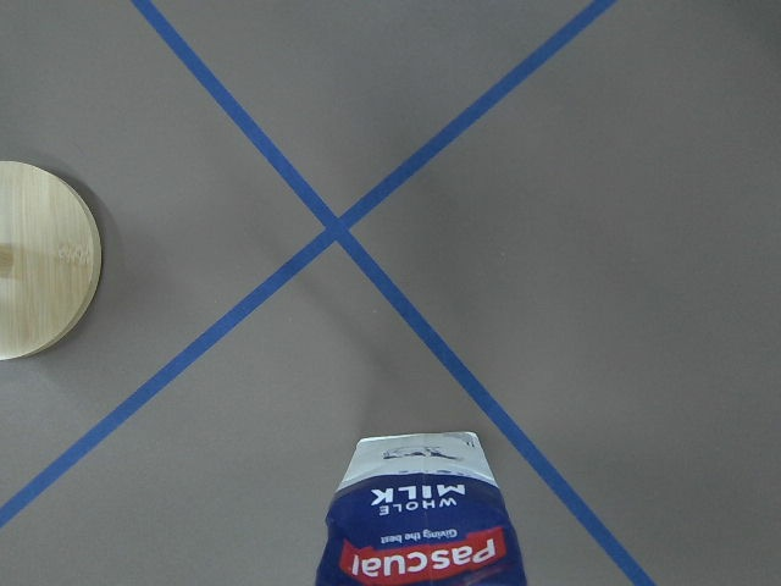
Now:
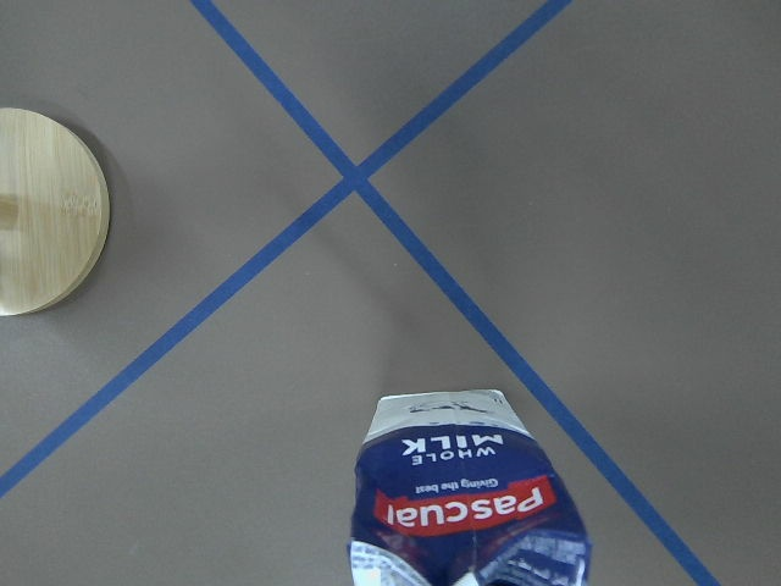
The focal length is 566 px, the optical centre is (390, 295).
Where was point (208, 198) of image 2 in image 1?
[196, 247]
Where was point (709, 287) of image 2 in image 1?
[671, 333]
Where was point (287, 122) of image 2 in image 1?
[272, 176]
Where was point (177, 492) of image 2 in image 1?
[162, 531]
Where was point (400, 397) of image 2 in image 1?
[379, 439]
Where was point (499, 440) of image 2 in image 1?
[461, 490]
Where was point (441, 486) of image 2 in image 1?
[404, 536]
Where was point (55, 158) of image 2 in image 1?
[50, 209]
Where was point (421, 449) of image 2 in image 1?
[389, 499]
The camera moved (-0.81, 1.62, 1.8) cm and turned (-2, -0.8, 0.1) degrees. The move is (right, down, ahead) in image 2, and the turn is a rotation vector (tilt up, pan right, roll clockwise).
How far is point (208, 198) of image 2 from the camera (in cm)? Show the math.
In image 1: (196, 247)
Lens distortion: small
With the camera's turn undone = (196, 247) rotated by (2, 0.8, -0.1) degrees = (204, 228)
Parallax in y = 228 − 198 = 30 px
Pixels from centre = 228 − 295 = -67 px
Depth = (focal length × move down − pixels from centre × move ahead) / parallax = (566 × 1.62 − (-67) × 1.8) / 30 = (916.92 − (-120.6)) / 30 = 1037.52 / 30 = 34.6 cm
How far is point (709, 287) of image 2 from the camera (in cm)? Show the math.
In image 1: (671, 333)
Lens distortion: small
With the camera's turn undone = (671, 333) rotated by (2, 0.8, -0.1) degrees = (680, 313)
Parallax in x = 680 − 709 = -29 px
Pixels from centre = 680 − 390 = 290 px
Depth = (focal length × move right − pixels from centre × move ahead) / parallax = (566 × (-0.81) − 290 × 1.8) / (-29) = (-458.46 − 522) / (-29) = -980.46 / (-29) = 33.8 cm
